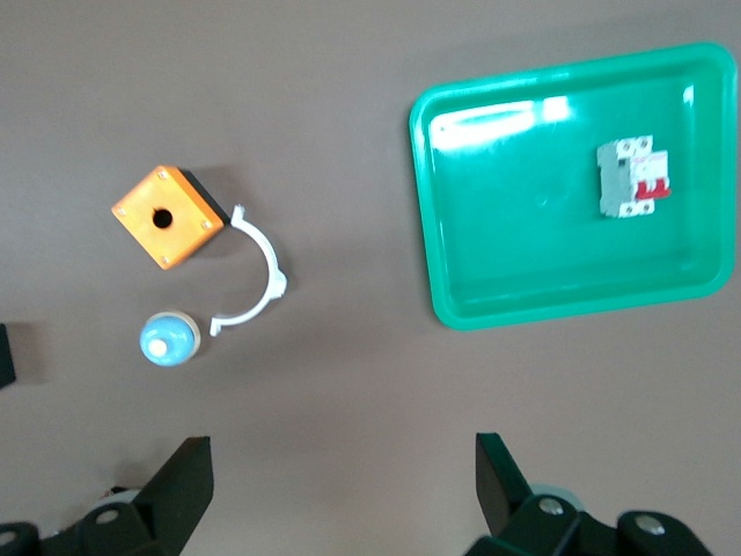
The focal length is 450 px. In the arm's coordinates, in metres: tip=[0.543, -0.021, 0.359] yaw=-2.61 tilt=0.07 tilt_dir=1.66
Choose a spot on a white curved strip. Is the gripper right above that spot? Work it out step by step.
White curved strip: pixel (276, 278)
Going straight down, the gripper lands at: (370, 274)
Gap right in the picture ≈ -0.106 m
Gap up in the picture ≈ -0.001 m
Picture right, in the arm's axes = (cos(yaw), sin(yaw)) = (cos(-2.61), sin(-2.61)) = (-0.862, -0.507)
Picture up, in the arm's axes = (-sin(yaw), cos(yaw)) = (0.507, -0.862)
Move = gap right · picture right + gap up · picture up = -0.106 · (-0.862, -0.507) + (-0.001) · (0.507, -0.862) = (0.091, 0.055) m
Target = tip + move = (0.543, -0.021) + (0.091, 0.055) = (0.634, 0.034) m
Distance to move = √(0.091² + 0.055²) = 0.106 m
Lined up (within 0.02 m)? 0.106 ≥ 0.02, so no
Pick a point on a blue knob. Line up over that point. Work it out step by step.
Blue knob: pixel (170, 336)
Going straight down, the gripper lands at: (370, 274)
Gap right in the picture ≈ -0.223 m
Gap up in the picture ≈ -0.063 m
Picture right, in the arm's axes = (cos(yaw), sin(yaw)) = (cos(-2.61), sin(-2.61)) = (-0.862, -0.507)
Picture up, in the arm's axes = (-sin(yaw), cos(yaw)) = (0.507, -0.862)
Move = gap right · picture right + gap up · picture up = -0.223 · (-0.862, -0.507) + (-0.063) · (0.507, -0.862) = (0.160, 0.167) m
Target = tip + move = (0.543, -0.021) + (0.160, 0.167) = (0.703, 0.146) m
Distance to move = √(0.160² + 0.167²) = 0.231 m
Lined up already (within 0.02 m)? 0.231 ≥ 0.02, so no
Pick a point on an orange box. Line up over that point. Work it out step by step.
Orange box: pixel (170, 214)
Going straight down, the gripper lands at: (370, 274)
Gap right in the picture ≈ -0.202 m
Gap up in the picture ≈ 0.072 m
Picture right, in the arm's axes = (cos(yaw), sin(yaw)) = (cos(-2.61), sin(-2.61)) = (-0.862, -0.507)
Picture up, in the arm's axes = (-sin(yaw), cos(yaw)) = (0.507, -0.862)
Move = gap right · picture right + gap up · picture up = -0.202 · (-0.862, -0.507) + 0.072 · (0.507, -0.862) = (0.211, 0.040) m
Target = tip + move = (0.543, -0.021) + (0.211, 0.040) = (0.754, 0.019) m
Distance to move = √(0.211² + 0.040²) = 0.215 m
Lined up already (within 0.02 m)? 0.215 ≥ 0.02, so no
